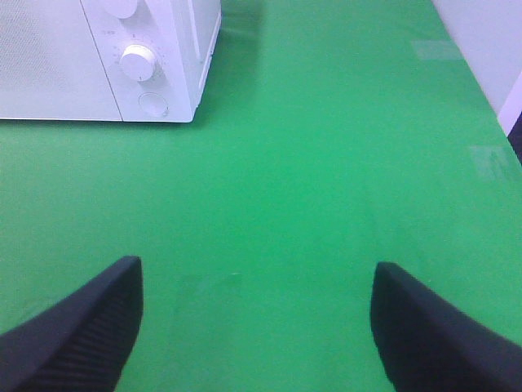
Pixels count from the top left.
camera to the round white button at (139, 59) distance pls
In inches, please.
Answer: It's about 17.2 in away.
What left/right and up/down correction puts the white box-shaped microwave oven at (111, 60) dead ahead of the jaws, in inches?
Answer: Just 6.3 in left and 1.4 in up.
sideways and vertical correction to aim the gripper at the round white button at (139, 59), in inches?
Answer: Shift it 4.8 in left and 1.5 in up.
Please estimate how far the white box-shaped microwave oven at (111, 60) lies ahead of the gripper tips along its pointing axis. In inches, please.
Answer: Estimated 14.8 in.
